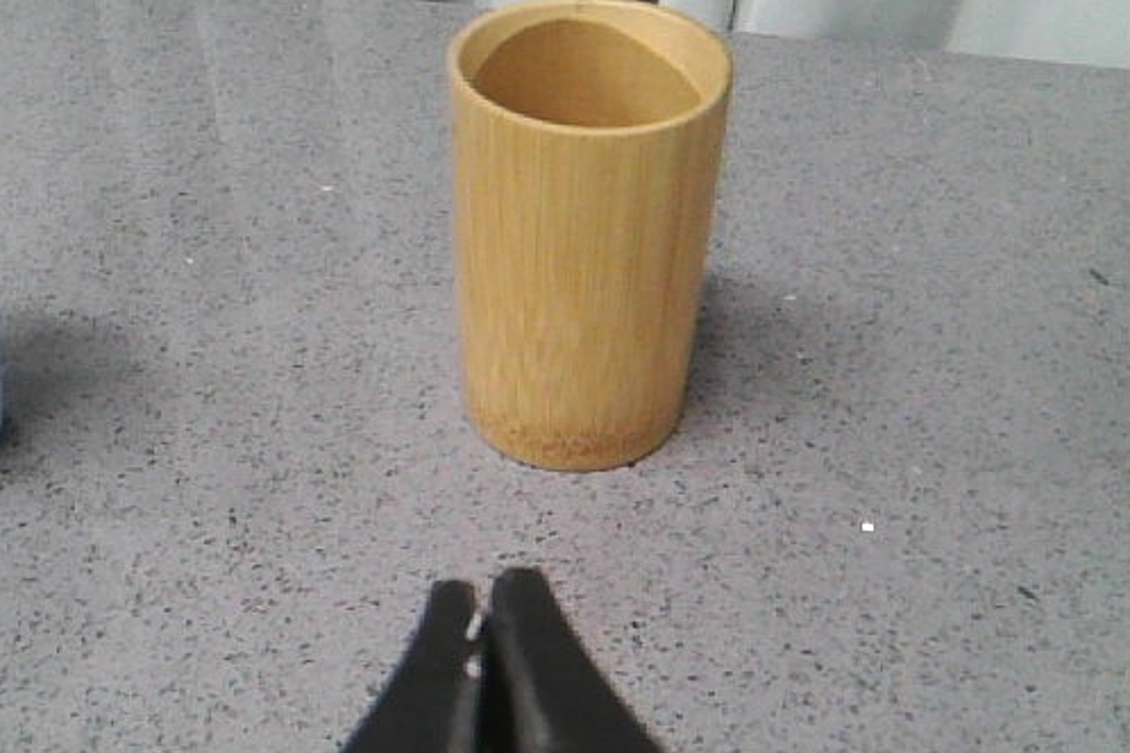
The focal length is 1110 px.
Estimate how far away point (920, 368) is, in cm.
40.2
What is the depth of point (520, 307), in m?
0.316
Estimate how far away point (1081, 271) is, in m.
0.445
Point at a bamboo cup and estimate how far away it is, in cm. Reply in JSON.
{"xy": [591, 103], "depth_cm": 35.0}
